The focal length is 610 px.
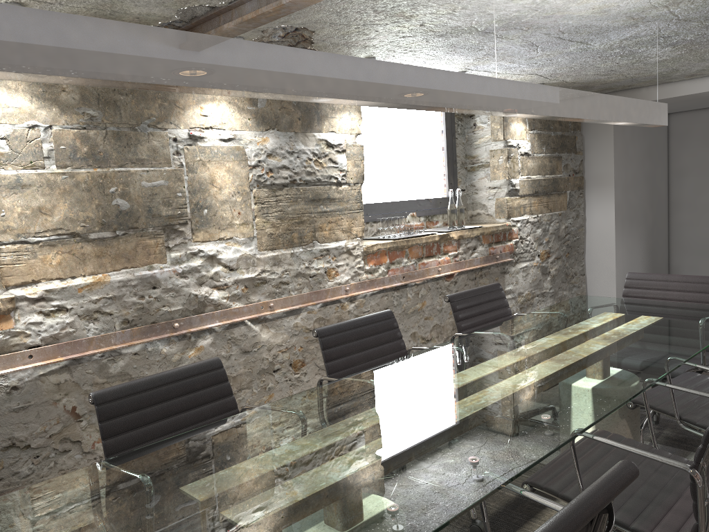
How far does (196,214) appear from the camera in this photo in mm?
3001

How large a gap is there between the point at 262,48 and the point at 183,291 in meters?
1.77

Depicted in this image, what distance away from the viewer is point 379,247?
12.7ft

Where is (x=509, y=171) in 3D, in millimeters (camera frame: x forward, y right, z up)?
(4925, 1247, 758)

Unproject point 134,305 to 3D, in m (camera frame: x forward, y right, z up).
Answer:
(2.79, -1.00, -0.18)

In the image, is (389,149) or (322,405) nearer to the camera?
(322,405)

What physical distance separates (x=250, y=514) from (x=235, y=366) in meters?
1.89

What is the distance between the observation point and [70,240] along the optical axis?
102 inches

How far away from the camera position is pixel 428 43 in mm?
3250

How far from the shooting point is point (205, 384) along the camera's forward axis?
2124mm

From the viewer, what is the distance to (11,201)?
2.43m

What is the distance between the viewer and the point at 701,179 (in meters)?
6.36

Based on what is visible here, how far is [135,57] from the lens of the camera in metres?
1.19

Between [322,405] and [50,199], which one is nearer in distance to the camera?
[322,405]

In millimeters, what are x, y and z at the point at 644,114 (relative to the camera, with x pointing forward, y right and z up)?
(2943, 1392, 725)

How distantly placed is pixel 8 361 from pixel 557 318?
2.45 metres

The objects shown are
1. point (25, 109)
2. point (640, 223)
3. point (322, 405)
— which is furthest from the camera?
point (640, 223)

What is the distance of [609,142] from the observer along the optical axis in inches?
222

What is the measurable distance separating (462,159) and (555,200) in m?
1.02

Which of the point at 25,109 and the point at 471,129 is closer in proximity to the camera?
the point at 25,109

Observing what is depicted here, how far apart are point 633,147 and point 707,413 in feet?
13.5

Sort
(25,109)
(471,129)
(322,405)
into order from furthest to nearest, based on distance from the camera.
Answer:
1. (471,129)
2. (25,109)
3. (322,405)

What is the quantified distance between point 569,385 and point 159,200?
1.95 m
